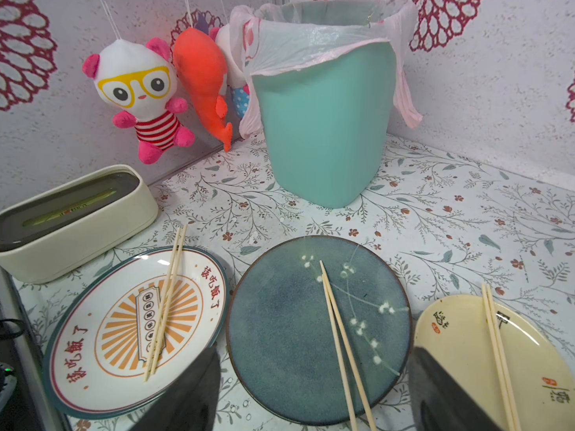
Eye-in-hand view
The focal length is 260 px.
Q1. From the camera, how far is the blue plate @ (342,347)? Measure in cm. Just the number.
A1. 29.6

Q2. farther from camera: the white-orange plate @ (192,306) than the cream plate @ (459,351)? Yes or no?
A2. Yes

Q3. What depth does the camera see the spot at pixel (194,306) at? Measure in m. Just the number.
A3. 0.361

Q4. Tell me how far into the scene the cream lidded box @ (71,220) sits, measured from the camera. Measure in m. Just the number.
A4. 0.414

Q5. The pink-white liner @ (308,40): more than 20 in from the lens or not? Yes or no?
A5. No

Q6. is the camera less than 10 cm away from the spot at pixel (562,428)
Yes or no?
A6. No

